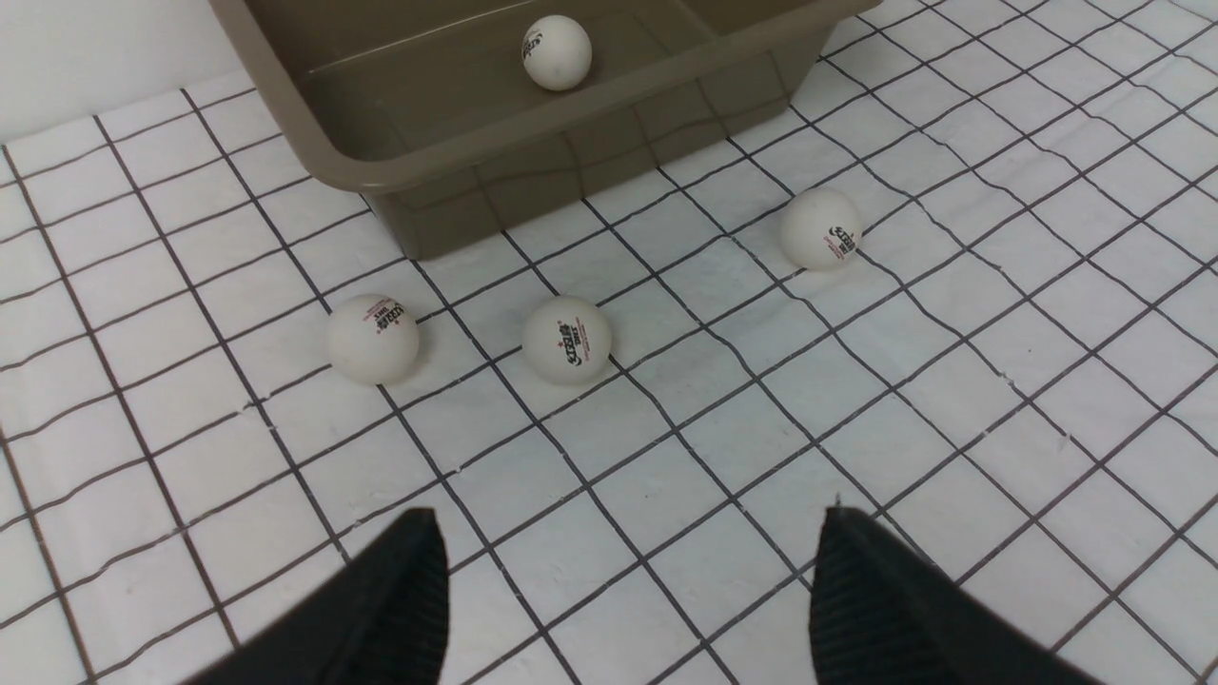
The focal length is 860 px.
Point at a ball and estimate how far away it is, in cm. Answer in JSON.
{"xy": [369, 326], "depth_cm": 36.5}
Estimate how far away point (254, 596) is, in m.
0.334
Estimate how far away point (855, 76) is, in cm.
53.3
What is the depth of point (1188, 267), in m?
0.453
